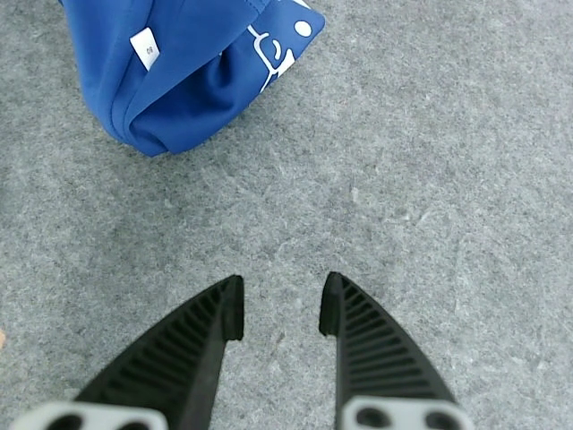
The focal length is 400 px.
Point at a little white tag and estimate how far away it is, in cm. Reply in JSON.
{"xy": [144, 44], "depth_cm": 20.7}
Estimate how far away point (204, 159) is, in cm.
25.6
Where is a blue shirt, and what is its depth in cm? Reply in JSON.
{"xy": [224, 48], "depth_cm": 21.8}
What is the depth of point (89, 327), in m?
0.232
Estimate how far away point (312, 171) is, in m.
0.265
